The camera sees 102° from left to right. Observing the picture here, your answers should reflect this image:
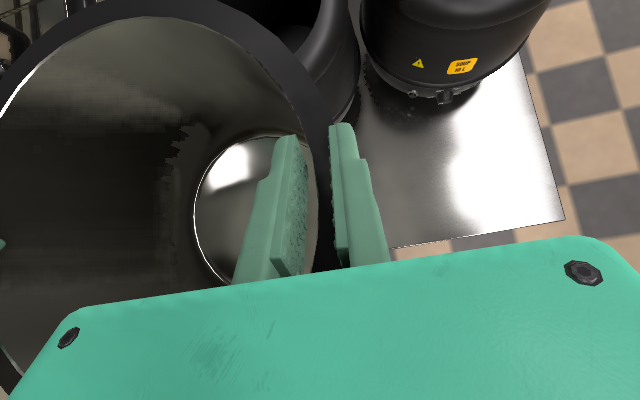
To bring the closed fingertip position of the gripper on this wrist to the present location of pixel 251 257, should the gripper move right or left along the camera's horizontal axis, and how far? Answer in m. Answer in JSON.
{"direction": "left", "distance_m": 0.018}

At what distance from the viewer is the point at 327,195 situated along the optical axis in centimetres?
12.5

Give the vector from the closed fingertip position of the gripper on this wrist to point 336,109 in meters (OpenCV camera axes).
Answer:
(0.036, -0.152, 0.406)

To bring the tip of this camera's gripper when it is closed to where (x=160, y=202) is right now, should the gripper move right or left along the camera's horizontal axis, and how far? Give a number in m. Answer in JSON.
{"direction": "left", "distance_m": 0.191}

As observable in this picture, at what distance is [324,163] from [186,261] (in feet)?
0.95

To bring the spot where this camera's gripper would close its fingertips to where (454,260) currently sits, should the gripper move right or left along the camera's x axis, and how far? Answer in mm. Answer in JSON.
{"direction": "right", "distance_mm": 25}

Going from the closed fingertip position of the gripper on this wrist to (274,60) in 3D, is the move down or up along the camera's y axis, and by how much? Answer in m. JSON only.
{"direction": "up", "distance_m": 0.035}

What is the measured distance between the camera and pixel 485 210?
0.60m

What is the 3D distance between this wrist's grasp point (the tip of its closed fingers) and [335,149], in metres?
0.04

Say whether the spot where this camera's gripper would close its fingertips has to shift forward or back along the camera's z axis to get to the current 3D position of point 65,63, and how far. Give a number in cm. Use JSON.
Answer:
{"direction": "forward", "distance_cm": 2.9}

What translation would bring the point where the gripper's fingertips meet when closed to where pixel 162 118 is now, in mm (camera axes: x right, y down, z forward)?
(-153, -44, 116)

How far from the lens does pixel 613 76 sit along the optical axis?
130.9 cm

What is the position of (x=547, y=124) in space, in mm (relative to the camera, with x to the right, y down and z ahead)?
(1167, -387, 1350)

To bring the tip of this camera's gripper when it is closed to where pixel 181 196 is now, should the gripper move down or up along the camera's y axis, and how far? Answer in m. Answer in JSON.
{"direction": "down", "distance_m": 0.031}

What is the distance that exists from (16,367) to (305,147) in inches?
11.93

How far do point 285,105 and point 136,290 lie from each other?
0.22 meters

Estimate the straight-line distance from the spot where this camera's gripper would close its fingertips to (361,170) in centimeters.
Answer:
6.0

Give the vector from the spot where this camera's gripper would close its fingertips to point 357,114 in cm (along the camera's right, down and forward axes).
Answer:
(9.7, -18.2, 53.0)

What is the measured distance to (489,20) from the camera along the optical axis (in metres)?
0.37

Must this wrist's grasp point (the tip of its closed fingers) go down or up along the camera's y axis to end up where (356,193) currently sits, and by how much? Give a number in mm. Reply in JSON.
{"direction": "down", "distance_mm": 34}
